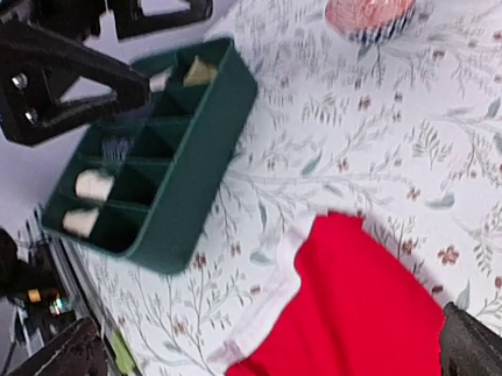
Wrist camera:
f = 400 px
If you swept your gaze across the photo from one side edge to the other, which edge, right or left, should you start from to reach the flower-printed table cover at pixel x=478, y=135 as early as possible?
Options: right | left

right

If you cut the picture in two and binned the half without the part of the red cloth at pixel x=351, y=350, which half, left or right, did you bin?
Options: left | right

left

